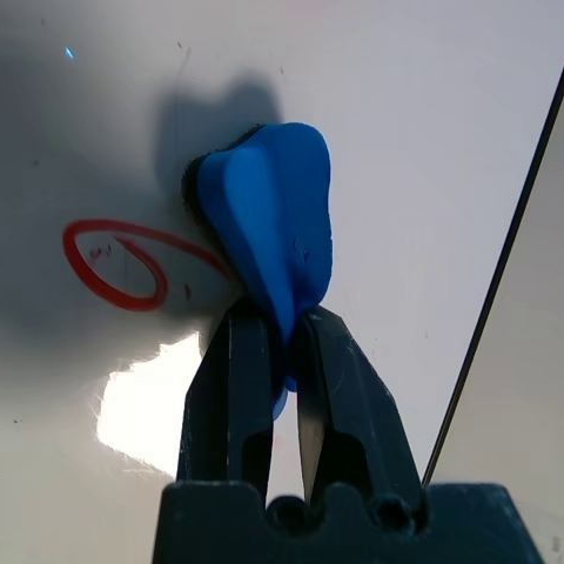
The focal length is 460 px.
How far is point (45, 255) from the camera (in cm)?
11.1
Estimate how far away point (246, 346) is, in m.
0.101
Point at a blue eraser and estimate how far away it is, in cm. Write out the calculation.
Position in the image: (277, 210)
Edge pixels: (237, 141), (329, 281)
Apparent size = √((329 - 237)² + (281 - 141)²) = 168 px
Actual size ≈ 4.2 cm
Distance = focal length · actual size / apparent size = 460 · 4.2 / 168 = 11.5 cm
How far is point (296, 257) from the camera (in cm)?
11.3
